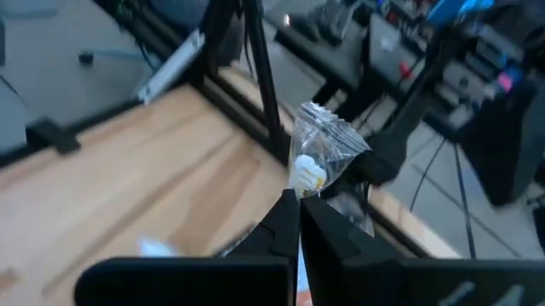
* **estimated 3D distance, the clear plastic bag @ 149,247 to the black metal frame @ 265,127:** 0.314 m
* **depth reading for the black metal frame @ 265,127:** 0.564 m
